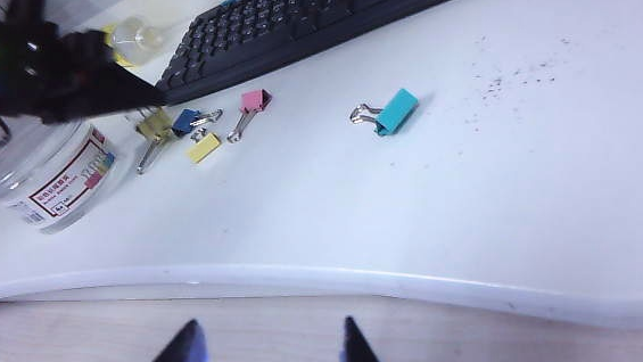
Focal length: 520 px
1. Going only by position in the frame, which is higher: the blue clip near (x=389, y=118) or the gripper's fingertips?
the blue clip near (x=389, y=118)
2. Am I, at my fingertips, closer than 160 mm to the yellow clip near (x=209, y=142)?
no
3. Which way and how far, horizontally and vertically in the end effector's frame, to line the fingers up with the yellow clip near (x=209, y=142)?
left: 86 mm; down: 143 mm
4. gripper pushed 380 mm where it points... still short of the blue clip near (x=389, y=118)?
no
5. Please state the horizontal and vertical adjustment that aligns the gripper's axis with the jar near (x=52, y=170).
left: 221 mm; down: 176 mm
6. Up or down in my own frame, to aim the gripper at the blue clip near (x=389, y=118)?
down
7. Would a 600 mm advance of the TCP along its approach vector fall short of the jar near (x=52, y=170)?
no
